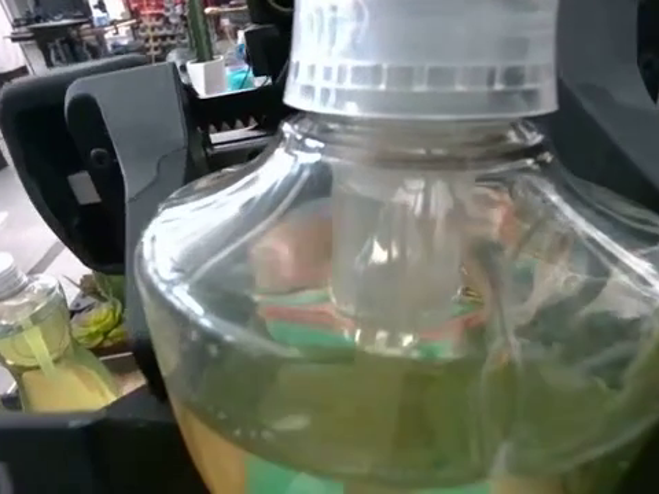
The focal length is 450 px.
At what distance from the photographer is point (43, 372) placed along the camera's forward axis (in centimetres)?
32.4

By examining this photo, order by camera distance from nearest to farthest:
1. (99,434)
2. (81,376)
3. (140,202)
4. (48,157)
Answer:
(99,434), (140,202), (48,157), (81,376)

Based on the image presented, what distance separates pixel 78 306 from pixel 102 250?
17.98 inches

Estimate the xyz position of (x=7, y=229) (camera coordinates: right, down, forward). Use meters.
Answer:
(-2.066, -0.109, 2.854)

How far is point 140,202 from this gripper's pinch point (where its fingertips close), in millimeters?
62

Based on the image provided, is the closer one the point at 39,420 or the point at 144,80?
the point at 39,420

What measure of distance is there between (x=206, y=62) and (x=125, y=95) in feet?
5.411

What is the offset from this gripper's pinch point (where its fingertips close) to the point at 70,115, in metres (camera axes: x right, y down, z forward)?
(-0.079, -0.054, 0.006)

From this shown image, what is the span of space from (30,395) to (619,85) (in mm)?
378

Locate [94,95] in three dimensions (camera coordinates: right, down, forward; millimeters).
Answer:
(-61, -39, 115)

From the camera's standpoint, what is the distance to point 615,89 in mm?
103

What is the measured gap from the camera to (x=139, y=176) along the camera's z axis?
105 mm

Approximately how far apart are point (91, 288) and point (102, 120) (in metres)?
0.464

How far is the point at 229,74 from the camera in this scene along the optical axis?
1.674m

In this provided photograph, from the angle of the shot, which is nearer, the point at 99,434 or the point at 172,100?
the point at 99,434

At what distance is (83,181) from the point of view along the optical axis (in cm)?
13.0

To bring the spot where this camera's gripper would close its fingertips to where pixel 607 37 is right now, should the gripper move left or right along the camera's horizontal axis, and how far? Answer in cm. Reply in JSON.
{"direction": "right", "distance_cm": 5.6}

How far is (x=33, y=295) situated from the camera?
318 millimetres

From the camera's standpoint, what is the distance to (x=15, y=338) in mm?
305

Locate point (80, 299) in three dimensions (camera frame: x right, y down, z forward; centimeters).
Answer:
(-29.6, 6.3, 52.9)

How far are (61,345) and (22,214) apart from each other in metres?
3.317

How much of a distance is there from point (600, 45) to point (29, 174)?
15.3cm

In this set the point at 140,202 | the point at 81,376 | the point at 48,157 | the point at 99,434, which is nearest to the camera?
the point at 99,434

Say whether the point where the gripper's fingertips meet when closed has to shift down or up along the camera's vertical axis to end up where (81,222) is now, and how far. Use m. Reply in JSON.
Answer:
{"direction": "up", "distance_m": 0.027}

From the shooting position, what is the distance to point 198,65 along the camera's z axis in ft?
5.222

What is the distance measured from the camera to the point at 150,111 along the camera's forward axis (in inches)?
4.45
